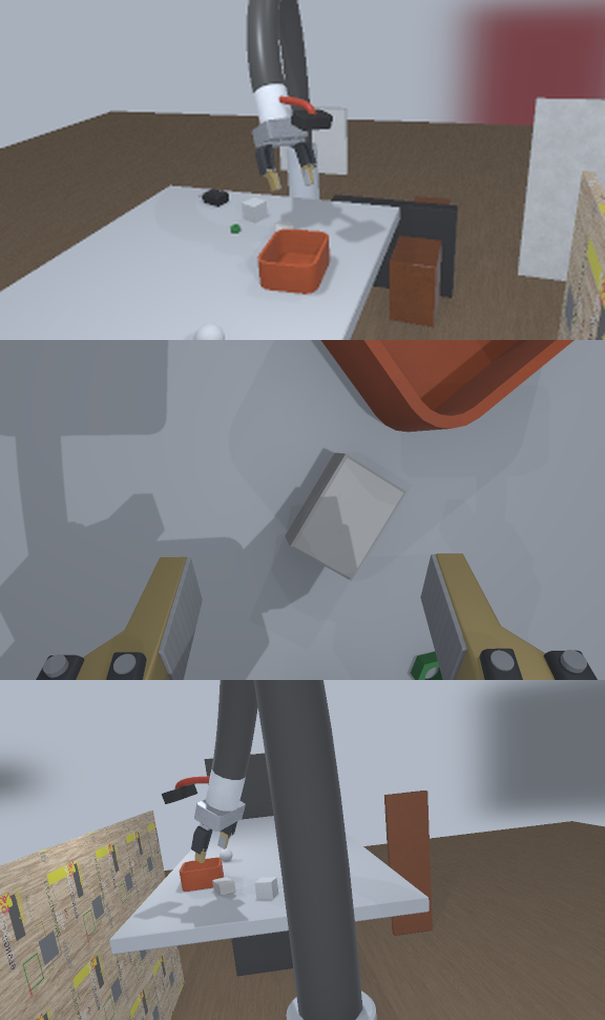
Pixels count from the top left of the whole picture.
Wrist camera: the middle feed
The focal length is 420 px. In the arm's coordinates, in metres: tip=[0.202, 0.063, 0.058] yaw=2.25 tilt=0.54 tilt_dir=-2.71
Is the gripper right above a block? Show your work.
Block: at (344, 515)
Where the gripper would land: (282, 519)
Error right in the image: about 0.027 m
Error up in the image: about 0.006 m
Image right, in the arm's axes = (cos(yaw), sin(yaw)) = (cos(2.25), sin(2.25)) = (-0.628, 0.778)
Image up, in the arm's axes = (-sin(yaw), cos(yaw)) = (-0.778, -0.628)
Move = error right * image right + error up * image up = 0.027 * (-0.628, 0.778) + 0.006 * (-0.778, -0.628) = (-0.022, 0.017) m
New position = tip + move = (0.202, 0.063) + (-0.022, 0.017) = (0.180, 0.080) m
Distance to move = sqrt((-0.022)^2 + 0.017^2) = 0.028 m
Lined up (within 0.02 m)? 0.028 >= 0.02, so no
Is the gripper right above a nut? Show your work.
Nut: at (424, 665)
Where the gripper would land: (282, 519)
Error right in the image: about 0.076 m
Error up in the image: about -0.083 m
Image right, in the arm's axes = (cos(yaw), sin(yaw)) = (cos(2.25), sin(2.25)) = (-0.628, 0.778)
Image up, in the arm's axes = (-sin(yaw), cos(yaw)) = (-0.778, -0.628)
Move = error right * image right + error up * image up = 0.076 * (-0.628, 0.778) + (-0.083) * (-0.778, -0.628) = (0.017, 0.111) m
New position = tip + move = (0.202, 0.063) + (0.017, 0.111) = (0.219, 0.174) m
Distance to move = sqrt(0.017^2 + 0.111^2) = 0.112 m
Lined up (within 0.02 m)? 0.112 >= 0.02, so no
